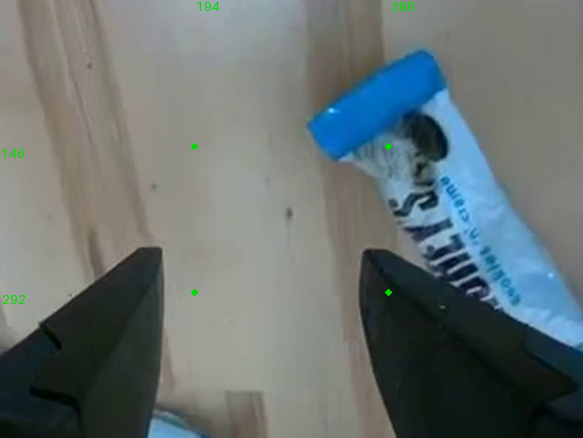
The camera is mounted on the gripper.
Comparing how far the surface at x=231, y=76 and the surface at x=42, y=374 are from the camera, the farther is the surface at x=231, y=76.
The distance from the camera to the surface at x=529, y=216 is 166 mm.
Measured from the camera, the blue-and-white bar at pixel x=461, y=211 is 152 mm away.
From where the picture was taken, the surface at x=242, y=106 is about 164 mm away.
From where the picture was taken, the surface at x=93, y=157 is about 176 mm away.
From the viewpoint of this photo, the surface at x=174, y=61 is 162 mm away.
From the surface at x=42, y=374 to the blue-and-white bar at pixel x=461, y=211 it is 112 mm.
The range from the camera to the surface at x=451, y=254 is 155 mm.
